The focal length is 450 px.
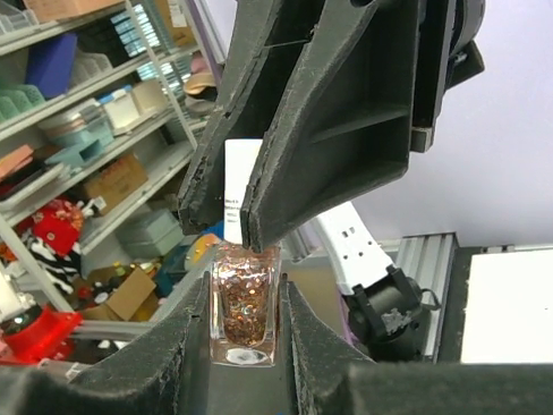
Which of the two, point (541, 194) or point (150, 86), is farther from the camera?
point (150, 86)

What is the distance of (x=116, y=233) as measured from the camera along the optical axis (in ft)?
8.051

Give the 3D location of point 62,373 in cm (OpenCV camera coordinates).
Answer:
(-40.1, 31.1, 80.6)

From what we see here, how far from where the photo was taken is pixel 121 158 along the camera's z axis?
231.8 cm

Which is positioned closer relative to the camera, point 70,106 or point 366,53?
point 366,53

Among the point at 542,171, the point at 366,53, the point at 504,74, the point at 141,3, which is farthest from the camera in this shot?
the point at 141,3

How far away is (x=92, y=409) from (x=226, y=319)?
84 mm

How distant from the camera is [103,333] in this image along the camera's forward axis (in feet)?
3.007

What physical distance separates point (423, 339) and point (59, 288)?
66.23 inches

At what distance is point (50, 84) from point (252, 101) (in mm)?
2225

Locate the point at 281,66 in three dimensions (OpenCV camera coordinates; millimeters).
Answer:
(2, -48, 153)

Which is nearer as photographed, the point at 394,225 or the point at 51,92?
the point at 394,225

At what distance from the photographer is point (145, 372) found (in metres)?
0.074

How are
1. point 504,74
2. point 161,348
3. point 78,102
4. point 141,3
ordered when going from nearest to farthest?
1. point 161,348
2. point 504,74
3. point 78,102
4. point 141,3

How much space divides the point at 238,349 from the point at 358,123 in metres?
0.082

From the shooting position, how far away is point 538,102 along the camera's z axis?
2.054 feet

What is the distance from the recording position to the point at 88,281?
6.713ft

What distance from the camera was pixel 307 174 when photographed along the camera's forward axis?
0.138m

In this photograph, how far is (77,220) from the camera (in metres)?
1.922

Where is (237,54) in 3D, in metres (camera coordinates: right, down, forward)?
(-0.013, -0.049, 0.147)

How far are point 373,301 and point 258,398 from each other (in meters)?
0.246

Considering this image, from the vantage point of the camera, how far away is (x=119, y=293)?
6.550 feet
